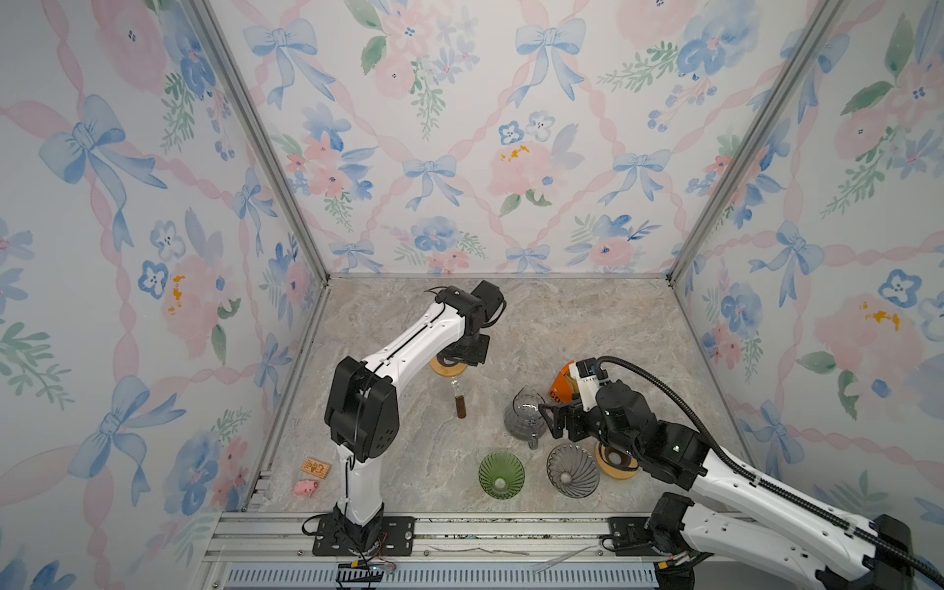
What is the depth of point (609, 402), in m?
0.57
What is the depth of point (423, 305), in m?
1.17
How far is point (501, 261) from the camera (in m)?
1.25
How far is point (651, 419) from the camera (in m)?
0.58
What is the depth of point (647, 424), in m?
0.57
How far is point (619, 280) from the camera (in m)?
1.25
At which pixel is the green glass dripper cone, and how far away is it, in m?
(501, 475), 0.827 m
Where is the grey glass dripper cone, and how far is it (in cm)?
(571, 468), 82.0 cm
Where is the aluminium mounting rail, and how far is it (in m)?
(551, 544), 0.754 m
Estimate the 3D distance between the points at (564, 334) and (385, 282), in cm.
60.9
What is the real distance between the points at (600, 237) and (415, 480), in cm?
89.0
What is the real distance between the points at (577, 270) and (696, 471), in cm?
85.8
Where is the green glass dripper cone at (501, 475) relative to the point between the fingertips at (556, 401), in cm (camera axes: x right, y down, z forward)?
-11.2, 17.9, 5.3
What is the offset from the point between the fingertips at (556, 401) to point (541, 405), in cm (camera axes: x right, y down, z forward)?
-3.9, -0.1, -3.8
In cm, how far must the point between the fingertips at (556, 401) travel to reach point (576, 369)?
11.7
